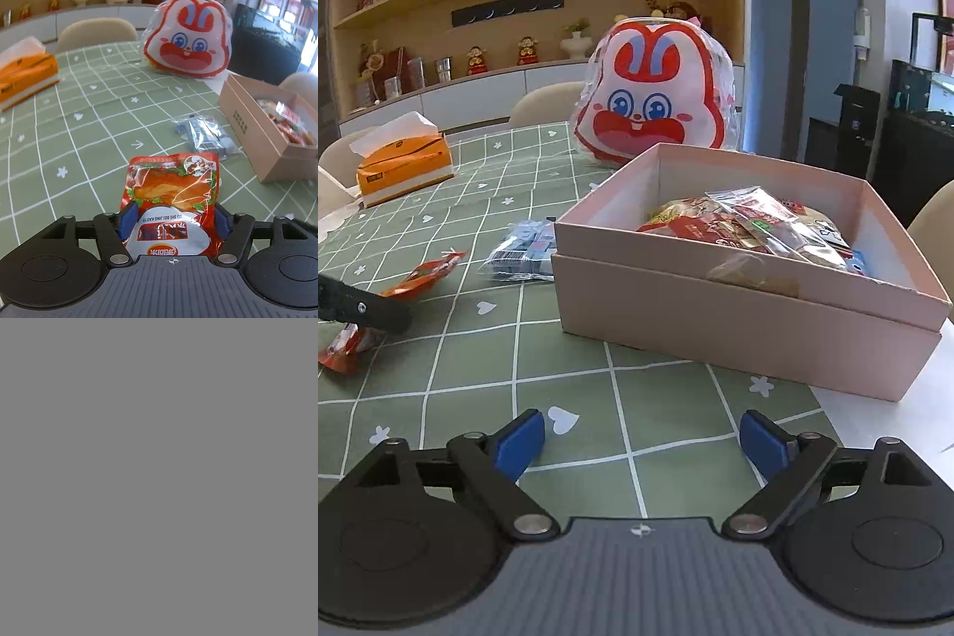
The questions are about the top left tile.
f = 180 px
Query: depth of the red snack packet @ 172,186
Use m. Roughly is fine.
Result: 0.15 m
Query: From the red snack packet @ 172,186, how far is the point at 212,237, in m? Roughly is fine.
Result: 0.05 m
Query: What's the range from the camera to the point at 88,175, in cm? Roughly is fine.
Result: 19 cm
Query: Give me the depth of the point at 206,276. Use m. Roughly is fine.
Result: 0.05 m
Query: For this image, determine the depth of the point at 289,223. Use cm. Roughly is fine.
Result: 7 cm
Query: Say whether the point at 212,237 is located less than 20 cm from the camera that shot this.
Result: yep
